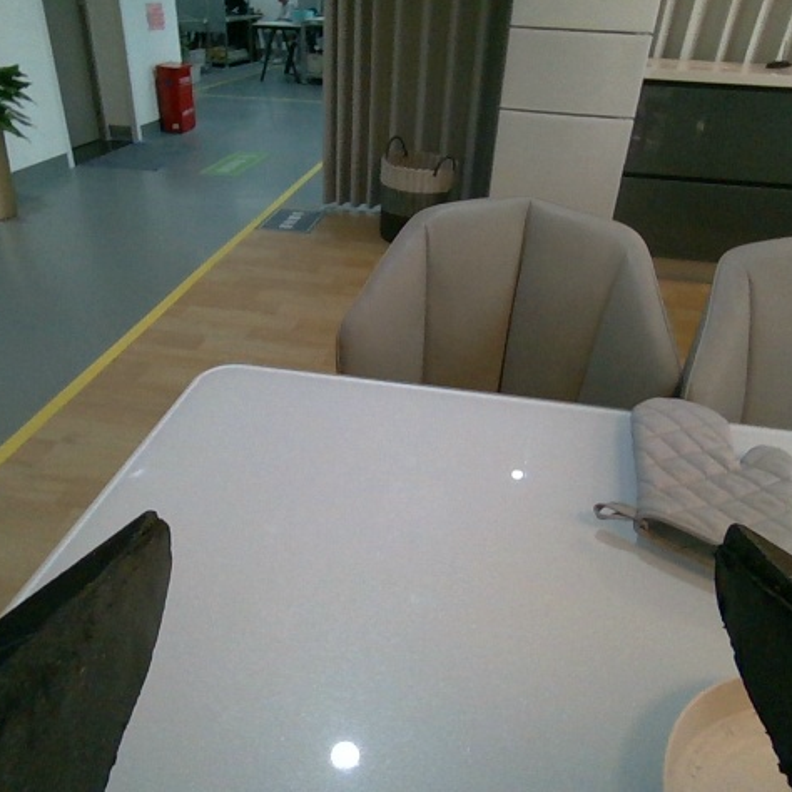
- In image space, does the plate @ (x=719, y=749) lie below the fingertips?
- yes
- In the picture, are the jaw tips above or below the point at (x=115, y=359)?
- below
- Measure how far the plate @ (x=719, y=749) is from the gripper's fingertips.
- 432 mm
